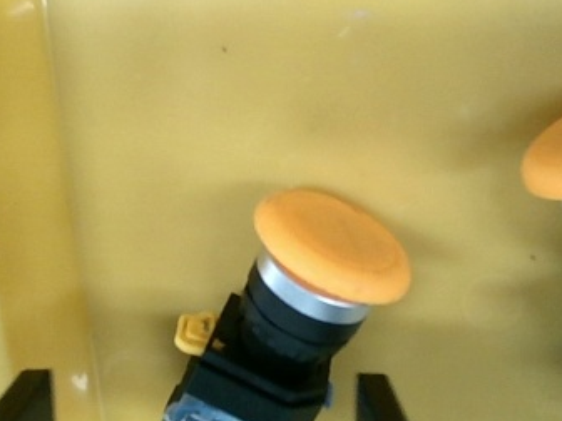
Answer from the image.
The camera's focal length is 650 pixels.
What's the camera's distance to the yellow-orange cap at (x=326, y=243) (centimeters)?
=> 14.6 cm.
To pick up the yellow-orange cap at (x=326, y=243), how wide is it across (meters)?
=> 0.039 m.
